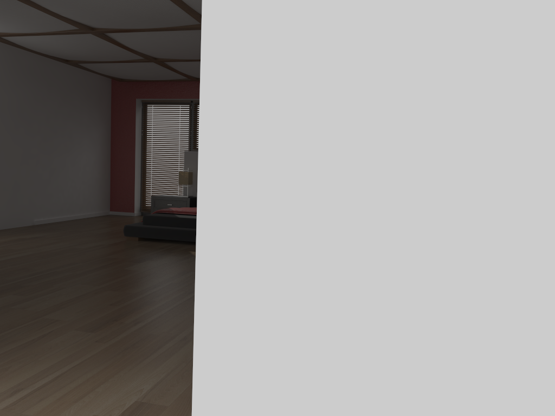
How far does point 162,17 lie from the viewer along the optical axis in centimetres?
460

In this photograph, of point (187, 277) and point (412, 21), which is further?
point (187, 277)

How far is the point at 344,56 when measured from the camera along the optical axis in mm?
1353

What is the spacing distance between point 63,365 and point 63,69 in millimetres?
6376

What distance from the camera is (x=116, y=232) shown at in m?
6.60

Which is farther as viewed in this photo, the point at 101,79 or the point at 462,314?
the point at 101,79

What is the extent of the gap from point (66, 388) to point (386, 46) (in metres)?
1.80

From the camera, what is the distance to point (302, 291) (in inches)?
56.2

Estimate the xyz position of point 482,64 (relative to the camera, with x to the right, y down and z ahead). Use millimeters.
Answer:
(540, -380, 1268)

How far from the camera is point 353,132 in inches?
53.6

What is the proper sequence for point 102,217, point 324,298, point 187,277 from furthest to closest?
point 102,217, point 187,277, point 324,298

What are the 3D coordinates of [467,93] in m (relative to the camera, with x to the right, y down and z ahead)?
(0.51, -0.30, 1.28)

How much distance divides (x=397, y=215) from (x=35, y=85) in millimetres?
6929

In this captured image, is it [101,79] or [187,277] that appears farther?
[101,79]

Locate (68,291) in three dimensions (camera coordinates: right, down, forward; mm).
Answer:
(-1514, 605, 3474)

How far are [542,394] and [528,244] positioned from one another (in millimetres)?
406

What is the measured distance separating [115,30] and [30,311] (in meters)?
3.35

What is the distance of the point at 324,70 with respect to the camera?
53.9 inches

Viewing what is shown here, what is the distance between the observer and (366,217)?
1369mm

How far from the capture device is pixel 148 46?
5713 mm

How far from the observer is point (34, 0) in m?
4.32

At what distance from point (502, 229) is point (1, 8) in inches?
193

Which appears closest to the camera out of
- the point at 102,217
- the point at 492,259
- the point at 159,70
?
the point at 492,259
